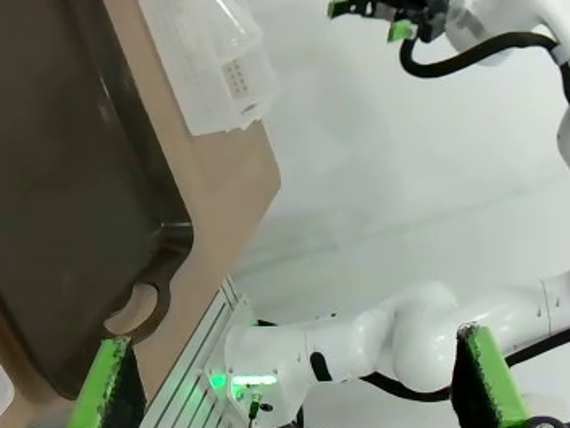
How far is the spot at <296, 79> from where the picture was taken? ~176.6 cm.
How long would a straight line from the spot at <296, 79> to the spot at <512, 222> be? ~83.1 cm.
In this image, which is closer: the spot at <512, 222> or the spot at <120, 71>? The spot at <120, 71>.
What margin of depth does the spot at <249, 205> have over the spot at <186, 243>? ~25.7 cm.
How far away from the viewer does the spot at <134, 262> sit? ~55.9 cm.
